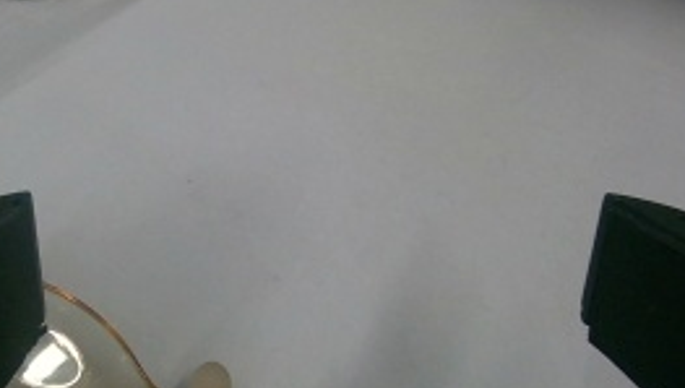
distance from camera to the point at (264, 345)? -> 13.9cm
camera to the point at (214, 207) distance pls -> 16.1cm
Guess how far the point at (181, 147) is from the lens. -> 17.2cm
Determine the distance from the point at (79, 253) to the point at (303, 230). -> 6.2cm
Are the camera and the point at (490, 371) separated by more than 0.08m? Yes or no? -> yes
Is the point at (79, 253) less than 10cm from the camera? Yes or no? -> no
